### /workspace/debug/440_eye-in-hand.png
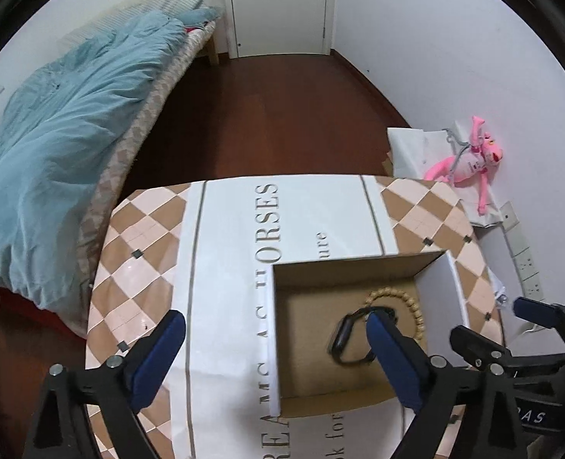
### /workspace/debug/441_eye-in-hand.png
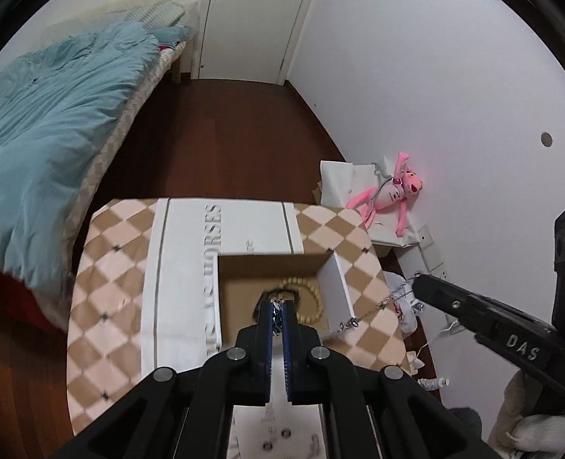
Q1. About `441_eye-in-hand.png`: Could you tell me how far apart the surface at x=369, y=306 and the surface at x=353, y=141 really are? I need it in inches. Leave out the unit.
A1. 43.2

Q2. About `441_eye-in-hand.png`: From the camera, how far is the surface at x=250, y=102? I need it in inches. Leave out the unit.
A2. 67.2

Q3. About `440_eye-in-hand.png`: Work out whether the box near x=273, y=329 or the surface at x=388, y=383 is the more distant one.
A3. surface at x=388, y=383

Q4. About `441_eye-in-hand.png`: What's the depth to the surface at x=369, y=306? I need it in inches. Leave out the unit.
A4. 15.3

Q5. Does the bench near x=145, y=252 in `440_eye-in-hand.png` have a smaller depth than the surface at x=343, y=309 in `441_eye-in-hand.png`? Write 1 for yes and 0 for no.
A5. 1

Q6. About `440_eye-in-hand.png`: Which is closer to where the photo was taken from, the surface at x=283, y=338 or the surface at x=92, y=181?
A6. surface at x=283, y=338

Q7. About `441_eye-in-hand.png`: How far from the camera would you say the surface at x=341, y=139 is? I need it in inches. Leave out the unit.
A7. 53.4

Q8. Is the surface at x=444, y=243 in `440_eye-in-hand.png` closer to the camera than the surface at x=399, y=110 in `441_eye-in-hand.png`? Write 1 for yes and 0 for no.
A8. 1

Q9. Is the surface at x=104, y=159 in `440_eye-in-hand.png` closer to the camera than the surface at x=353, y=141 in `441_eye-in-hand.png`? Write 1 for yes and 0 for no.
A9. 1

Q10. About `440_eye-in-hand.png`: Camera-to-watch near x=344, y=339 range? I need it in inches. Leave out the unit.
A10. 7.3

